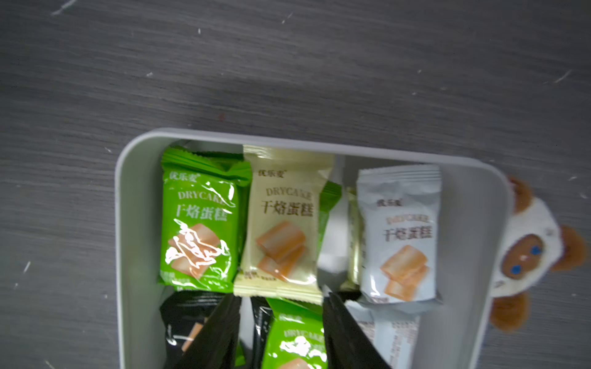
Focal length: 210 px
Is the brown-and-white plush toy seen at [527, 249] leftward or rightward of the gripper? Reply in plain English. For alignment with the brown-and-white plush toy seen at [527, 249], the direction of travel is right.
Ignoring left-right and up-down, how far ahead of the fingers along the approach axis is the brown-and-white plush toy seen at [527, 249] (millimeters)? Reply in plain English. Moving straight along its axis, the tool tip reaches the level of the brown-and-white plush toy seen at [527, 249] after 35 millimetres.
